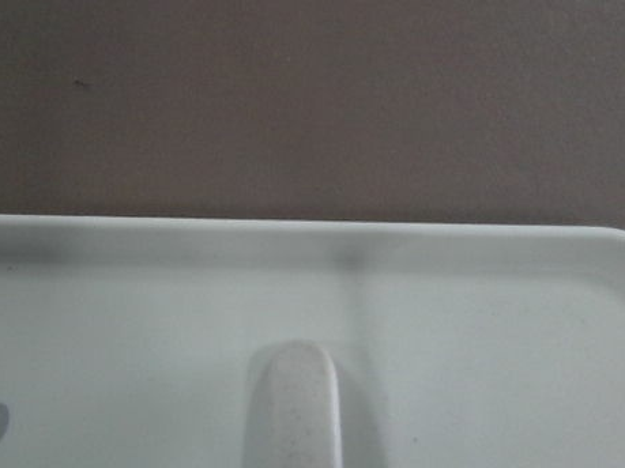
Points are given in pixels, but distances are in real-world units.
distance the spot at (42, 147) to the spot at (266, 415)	100 mm
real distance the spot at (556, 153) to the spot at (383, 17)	65 mm
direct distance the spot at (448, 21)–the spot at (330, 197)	66 mm
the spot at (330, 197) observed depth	182 mm
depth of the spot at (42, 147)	181 mm
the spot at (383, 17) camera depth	194 mm
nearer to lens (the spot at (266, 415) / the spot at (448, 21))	The spot at (266, 415)
